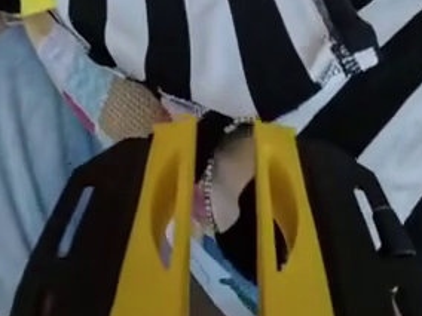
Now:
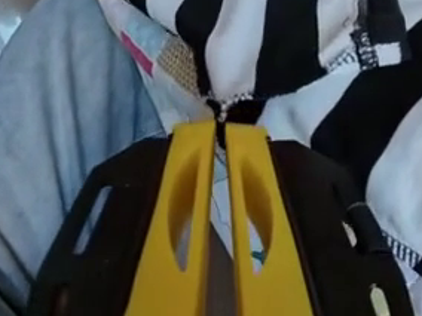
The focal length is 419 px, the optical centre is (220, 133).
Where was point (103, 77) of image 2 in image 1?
[54, 131]
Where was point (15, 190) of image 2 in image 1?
out of view
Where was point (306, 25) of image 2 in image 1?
moved
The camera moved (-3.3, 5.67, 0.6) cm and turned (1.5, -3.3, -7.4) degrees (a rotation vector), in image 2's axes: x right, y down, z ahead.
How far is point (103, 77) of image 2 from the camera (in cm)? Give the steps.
Match in image 1: (54, 131)
Lens distortion: too large to triangulate
Depth ≈ 51.6 cm
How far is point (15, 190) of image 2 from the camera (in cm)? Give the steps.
Match in image 1: out of view, so can't triangulate
Depth ≈ 43.1 cm
